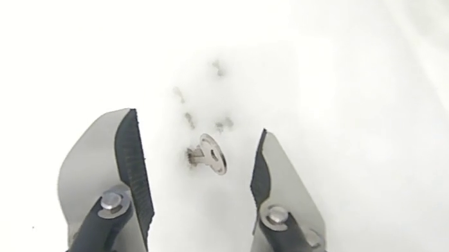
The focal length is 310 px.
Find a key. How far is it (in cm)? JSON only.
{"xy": [207, 153], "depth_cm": 15.1}
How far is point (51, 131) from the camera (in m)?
0.178
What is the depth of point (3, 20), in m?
0.183
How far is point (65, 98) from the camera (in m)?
0.174
